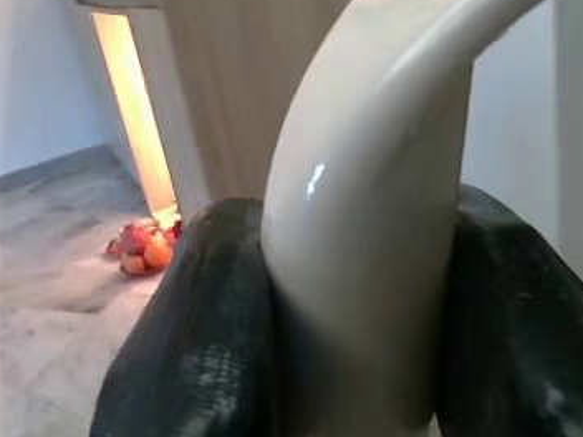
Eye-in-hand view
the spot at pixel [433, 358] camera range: 7 cm
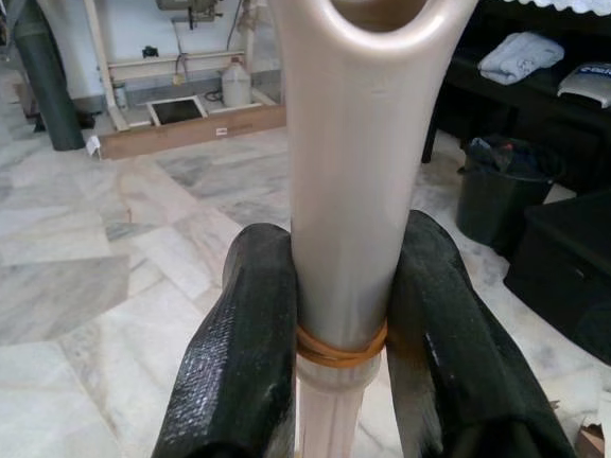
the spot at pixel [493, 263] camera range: 131 cm
